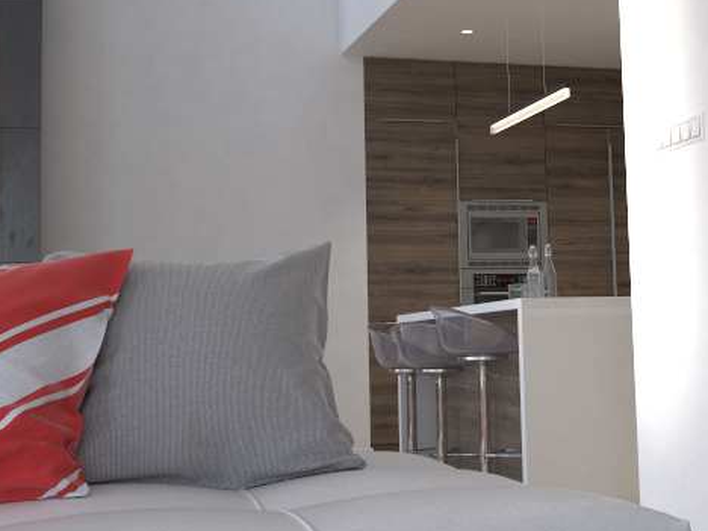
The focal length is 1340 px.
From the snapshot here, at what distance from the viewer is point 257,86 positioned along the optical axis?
8175 mm

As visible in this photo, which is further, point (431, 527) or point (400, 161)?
point (400, 161)

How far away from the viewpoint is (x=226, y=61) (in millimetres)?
8138

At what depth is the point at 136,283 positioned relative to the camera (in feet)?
7.84

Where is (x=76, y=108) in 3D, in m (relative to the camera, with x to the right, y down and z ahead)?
(-1.59, -0.91, 7.92)

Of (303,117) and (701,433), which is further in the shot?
(303,117)

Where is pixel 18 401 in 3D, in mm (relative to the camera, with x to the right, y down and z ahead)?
(-510, 207, 2137)

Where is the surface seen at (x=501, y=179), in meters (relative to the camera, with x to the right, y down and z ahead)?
(0.94, -0.55, 8.50)

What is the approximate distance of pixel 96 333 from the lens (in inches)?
90.4

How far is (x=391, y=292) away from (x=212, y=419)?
19.8 feet

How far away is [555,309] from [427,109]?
3364 millimetres

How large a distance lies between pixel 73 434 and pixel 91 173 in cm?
590

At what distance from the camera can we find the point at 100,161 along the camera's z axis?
7923 mm

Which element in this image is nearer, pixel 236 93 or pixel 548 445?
pixel 548 445

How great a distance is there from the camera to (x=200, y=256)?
26.3 feet

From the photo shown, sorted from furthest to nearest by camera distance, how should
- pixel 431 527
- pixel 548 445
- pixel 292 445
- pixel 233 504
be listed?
1. pixel 548 445
2. pixel 292 445
3. pixel 233 504
4. pixel 431 527

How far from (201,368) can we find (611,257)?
6.64m

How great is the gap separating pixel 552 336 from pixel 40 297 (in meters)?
3.28

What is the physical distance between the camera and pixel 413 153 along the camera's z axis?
837cm

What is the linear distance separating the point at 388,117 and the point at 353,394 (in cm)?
172

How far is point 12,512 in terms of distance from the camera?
80.1 inches

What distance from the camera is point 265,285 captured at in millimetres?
2423

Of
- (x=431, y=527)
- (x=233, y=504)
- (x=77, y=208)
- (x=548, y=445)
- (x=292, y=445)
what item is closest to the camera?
(x=431, y=527)
